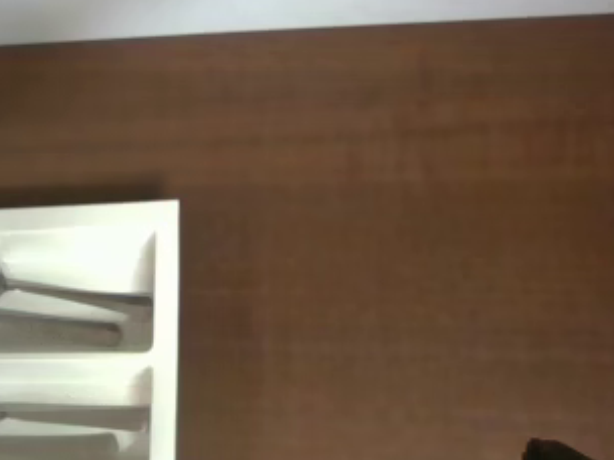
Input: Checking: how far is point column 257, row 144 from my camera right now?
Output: 22.1 inches.
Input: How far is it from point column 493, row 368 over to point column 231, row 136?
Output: 10.9 inches.
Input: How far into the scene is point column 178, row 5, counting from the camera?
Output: 22.1 inches.
